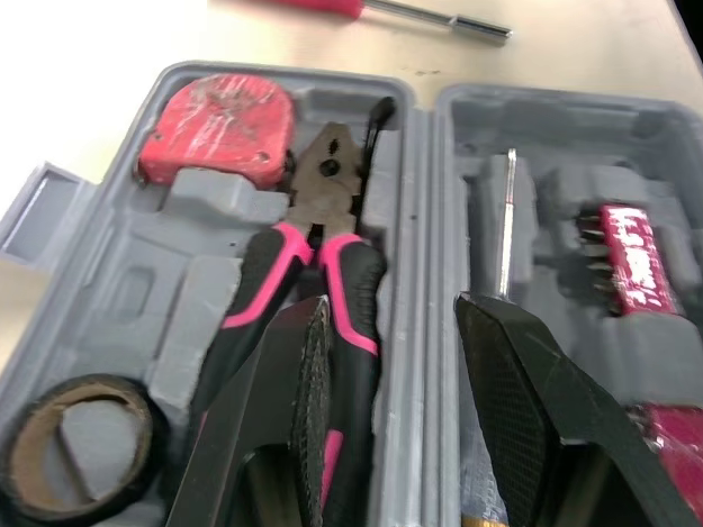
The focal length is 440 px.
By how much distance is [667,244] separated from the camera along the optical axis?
0.16m

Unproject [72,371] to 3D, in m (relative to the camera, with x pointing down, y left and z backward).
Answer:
(0.035, 0.089, -0.141)

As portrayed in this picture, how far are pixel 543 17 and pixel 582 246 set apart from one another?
18.5 cm

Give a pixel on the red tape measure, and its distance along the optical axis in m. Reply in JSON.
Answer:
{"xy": [217, 114], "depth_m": 0.184}

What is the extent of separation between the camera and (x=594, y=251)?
0.16 meters

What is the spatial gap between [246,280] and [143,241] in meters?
0.05

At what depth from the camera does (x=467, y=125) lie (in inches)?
7.91

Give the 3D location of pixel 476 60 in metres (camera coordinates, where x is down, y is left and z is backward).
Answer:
(-0.115, -0.071, -0.249)

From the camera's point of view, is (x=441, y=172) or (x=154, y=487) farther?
(x=441, y=172)

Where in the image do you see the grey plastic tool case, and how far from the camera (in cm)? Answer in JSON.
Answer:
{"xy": [132, 297], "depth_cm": 15.5}

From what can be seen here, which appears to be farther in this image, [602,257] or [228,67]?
[228,67]

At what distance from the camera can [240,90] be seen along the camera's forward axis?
191 millimetres

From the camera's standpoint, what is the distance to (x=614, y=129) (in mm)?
196

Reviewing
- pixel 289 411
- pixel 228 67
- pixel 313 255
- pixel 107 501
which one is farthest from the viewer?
pixel 228 67

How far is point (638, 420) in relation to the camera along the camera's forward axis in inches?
5.07

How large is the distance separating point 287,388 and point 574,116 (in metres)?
0.19

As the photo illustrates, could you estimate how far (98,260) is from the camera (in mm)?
157

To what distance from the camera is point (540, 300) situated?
6.39 inches

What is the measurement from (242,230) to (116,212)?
0.157 feet
